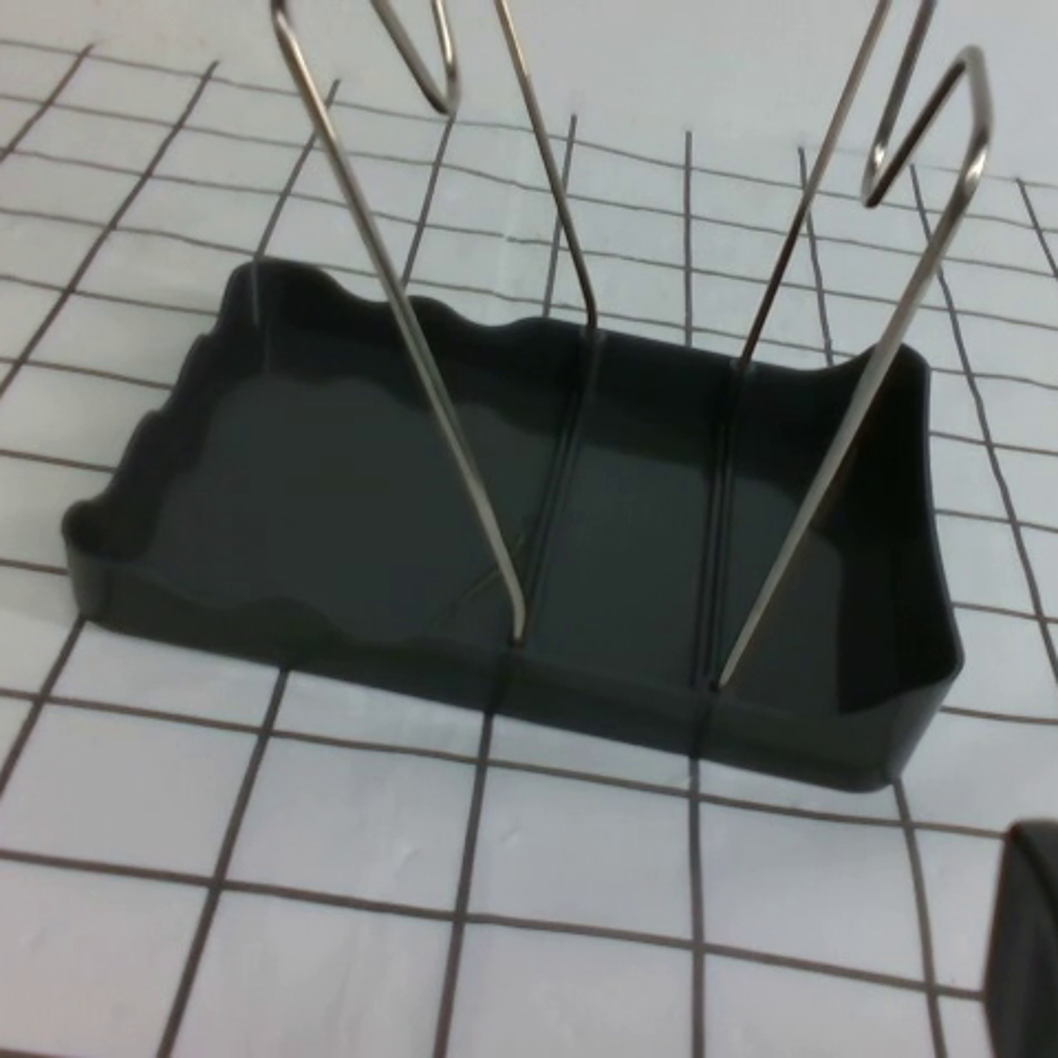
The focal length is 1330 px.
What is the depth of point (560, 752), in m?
0.312
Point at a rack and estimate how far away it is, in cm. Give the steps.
Location: (371, 488)
Opposite edges: (189, 354), (926, 396)
Span in the image = √((926 − 189)² + (396 − 354)²) = 738 px
Real span ≈ 20.6 cm
Depth = focal length × real span / span in the image = 1330 × 20.6 / 738 = 37.1 cm
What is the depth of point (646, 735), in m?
0.311
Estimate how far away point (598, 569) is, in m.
0.358
